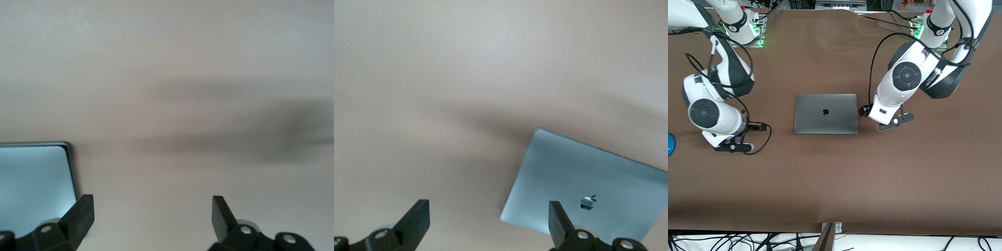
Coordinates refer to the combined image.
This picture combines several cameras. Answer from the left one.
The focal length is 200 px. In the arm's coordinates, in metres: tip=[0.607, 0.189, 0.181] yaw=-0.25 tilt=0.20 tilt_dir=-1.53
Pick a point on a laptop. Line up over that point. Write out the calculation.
Laptop: pixel (31, 183)
Going straight down, the gripper lands at: (154, 128)
Error right in the image ≈ -0.215 m
Error up in the image ≈ -0.088 m
Image right, in the arm's axes = (cos(yaw), sin(yaw)) = (cos(-0.25), sin(-0.25)) = (0.969, -0.247)
Image up, in the arm's axes = (-sin(yaw), cos(yaw)) = (0.247, 0.969)
Move = error right × image right + error up × image up = -0.215 × (0.969, -0.247) + (-0.088) × (0.247, 0.969) = (-0.230, -0.032) m
Target = tip + move = (0.607, 0.189) + (-0.230, -0.032) = (0.377, 0.157) m
Length of the move = √((-0.230)² + (-0.032)²) = 0.232 m
Already lined up (within 0.02 m)? 0.232 ≥ 0.02, so no
